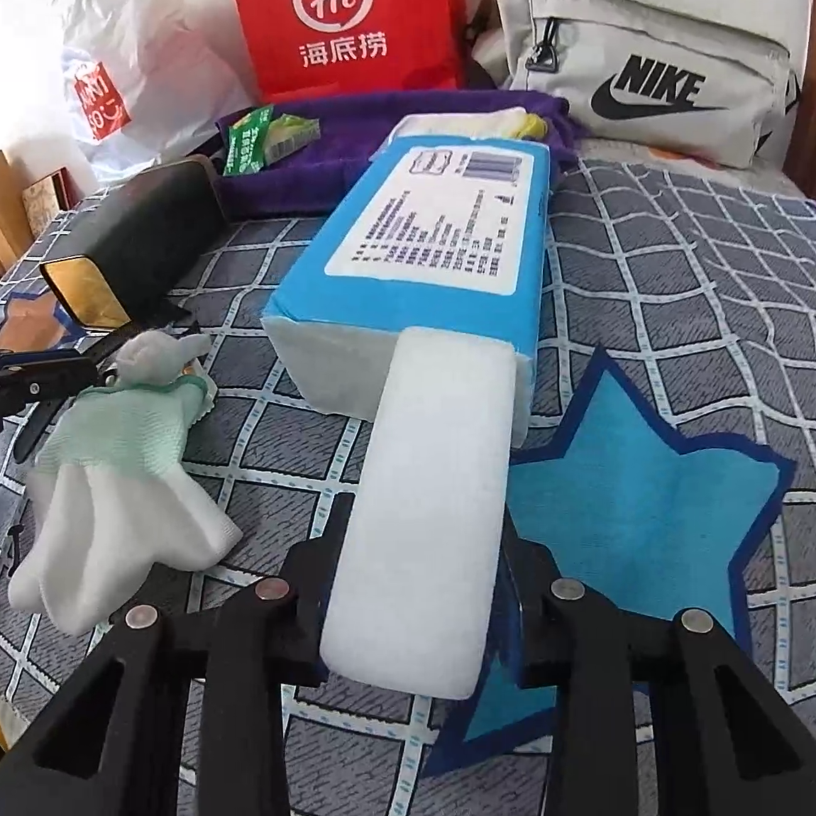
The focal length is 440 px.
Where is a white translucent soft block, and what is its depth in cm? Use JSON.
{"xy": [412, 589], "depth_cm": 7.4}
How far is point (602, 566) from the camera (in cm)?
12.4
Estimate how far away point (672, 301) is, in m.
0.194
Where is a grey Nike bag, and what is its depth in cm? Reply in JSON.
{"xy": [641, 73], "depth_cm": 28.7}
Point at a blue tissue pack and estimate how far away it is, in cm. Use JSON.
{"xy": [436, 240], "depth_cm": 14.6}
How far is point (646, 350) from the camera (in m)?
0.181
